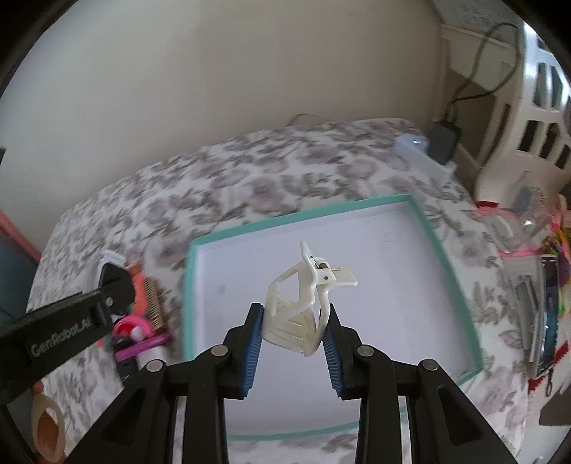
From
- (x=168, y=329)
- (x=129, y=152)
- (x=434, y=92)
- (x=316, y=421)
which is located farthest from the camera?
(x=129, y=152)

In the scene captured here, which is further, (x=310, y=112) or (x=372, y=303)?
(x=310, y=112)

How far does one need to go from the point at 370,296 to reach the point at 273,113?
0.443 metres

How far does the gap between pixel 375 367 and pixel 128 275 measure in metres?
0.171

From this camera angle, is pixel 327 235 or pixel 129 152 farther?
pixel 129 152

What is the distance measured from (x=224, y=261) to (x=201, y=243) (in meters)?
0.039

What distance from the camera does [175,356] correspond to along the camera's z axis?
22.2 cm

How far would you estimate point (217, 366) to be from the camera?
0.221 feet

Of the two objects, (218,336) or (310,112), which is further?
(310,112)

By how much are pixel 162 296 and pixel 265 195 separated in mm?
214

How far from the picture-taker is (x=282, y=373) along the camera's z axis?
0.649 ft

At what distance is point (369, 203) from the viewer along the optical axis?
260 millimetres

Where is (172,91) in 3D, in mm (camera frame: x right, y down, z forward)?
(-269, -369, 350)

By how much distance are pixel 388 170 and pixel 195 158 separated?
0.399 m

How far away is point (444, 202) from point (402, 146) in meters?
0.126

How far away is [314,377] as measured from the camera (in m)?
0.192

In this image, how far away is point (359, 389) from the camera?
0.200 feet

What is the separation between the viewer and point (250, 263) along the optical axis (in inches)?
10.59

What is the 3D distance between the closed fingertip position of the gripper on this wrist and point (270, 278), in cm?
12.8

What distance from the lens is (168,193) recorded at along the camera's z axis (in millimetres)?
378

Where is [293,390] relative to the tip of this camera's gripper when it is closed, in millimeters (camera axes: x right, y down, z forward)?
(3, 101, 58)

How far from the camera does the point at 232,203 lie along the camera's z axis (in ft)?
1.088

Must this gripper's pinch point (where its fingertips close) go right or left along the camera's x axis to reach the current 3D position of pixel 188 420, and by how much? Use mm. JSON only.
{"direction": "left", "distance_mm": 28}

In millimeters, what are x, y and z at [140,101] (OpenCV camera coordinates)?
(-363, -365, 348)

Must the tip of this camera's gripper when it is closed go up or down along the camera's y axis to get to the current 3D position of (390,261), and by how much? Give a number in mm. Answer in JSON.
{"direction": "up", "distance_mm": 25}

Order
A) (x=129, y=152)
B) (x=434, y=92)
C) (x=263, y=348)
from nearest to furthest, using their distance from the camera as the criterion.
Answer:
(x=263, y=348) → (x=434, y=92) → (x=129, y=152)

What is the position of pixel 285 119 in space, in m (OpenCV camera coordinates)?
(-0.010, -0.310, 0.451)
